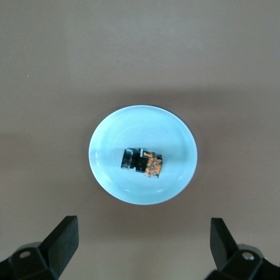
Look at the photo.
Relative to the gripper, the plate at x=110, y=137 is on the left.
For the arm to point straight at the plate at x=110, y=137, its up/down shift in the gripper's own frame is 1.6 inches up.
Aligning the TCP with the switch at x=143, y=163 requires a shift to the left.
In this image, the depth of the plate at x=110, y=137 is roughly 15.2 inches.
